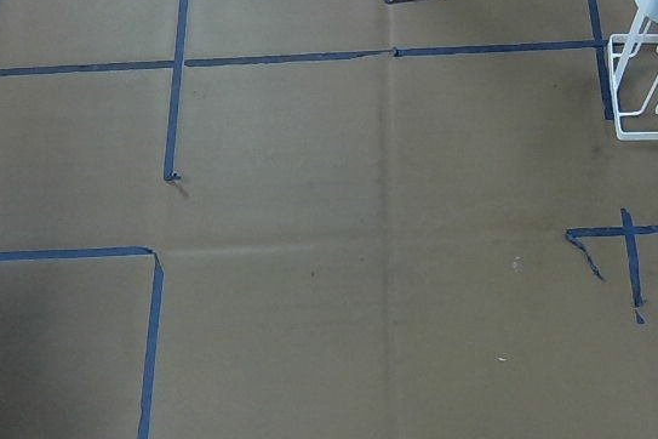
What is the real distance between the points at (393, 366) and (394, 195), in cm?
19.0
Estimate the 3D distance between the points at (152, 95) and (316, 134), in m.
0.202
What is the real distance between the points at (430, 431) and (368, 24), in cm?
48.4
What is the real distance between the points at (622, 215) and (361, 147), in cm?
28.9
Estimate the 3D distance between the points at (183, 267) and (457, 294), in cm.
28.7
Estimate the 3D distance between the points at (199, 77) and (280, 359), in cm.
36.2
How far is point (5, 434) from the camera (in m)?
0.823
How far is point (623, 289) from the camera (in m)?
0.848
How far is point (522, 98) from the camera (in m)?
0.946
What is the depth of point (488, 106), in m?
0.945
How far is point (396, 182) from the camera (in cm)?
91.1
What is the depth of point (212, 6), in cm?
102.9
